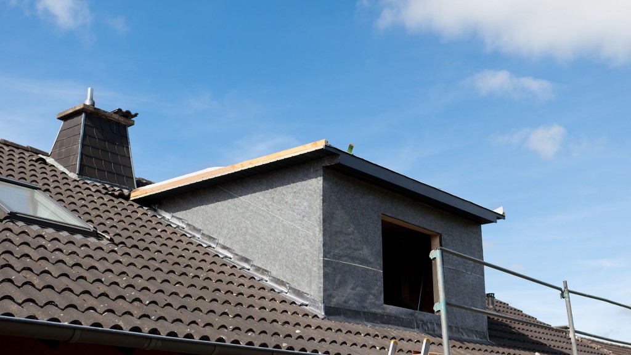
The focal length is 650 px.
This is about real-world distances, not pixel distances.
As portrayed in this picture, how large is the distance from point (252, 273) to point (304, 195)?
1290 mm

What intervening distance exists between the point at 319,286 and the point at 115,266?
2631 mm

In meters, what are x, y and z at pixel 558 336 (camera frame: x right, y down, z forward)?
(4.99, 3.26, 13.30)

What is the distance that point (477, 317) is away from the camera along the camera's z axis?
35.0 feet

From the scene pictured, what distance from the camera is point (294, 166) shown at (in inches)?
360

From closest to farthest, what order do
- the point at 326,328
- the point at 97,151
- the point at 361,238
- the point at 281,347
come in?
the point at 281,347, the point at 326,328, the point at 361,238, the point at 97,151

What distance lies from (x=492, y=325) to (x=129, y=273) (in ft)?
25.1

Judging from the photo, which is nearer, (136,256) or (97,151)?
(136,256)

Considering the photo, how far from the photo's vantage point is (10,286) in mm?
5285

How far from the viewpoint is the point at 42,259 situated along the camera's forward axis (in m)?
6.24

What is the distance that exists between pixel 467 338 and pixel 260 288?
12.5 feet

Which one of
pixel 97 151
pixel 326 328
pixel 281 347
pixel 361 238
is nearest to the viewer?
pixel 281 347

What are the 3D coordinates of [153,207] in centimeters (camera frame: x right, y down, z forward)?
(-268, 49, 1068)

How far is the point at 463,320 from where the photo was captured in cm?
1036

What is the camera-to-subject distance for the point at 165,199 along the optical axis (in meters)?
10.6

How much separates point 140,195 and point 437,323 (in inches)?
200

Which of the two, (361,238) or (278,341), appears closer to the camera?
(278,341)

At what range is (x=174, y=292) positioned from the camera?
679cm

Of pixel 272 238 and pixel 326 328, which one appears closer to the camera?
pixel 326 328

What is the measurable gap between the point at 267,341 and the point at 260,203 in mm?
3361

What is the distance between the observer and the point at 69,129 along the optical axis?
11922 mm

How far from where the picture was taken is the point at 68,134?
1177 cm

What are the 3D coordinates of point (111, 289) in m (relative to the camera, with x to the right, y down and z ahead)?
(-1.94, 1.06, 6.16)
